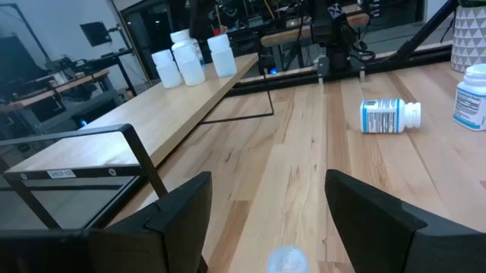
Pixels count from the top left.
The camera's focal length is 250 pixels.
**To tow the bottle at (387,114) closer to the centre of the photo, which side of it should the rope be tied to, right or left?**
left

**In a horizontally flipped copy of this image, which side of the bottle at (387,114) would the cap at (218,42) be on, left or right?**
right

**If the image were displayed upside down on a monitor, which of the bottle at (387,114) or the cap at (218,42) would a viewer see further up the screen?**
the bottle

